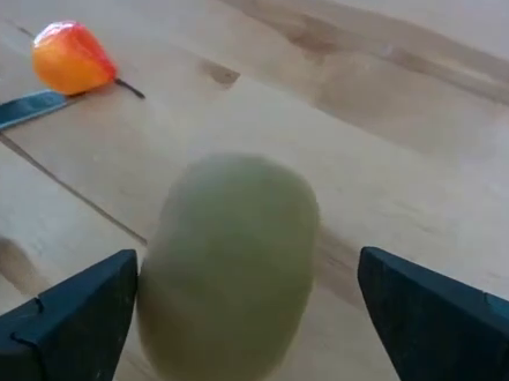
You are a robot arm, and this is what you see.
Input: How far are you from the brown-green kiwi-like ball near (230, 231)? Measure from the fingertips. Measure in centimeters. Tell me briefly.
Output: Looks like 1.9 cm.
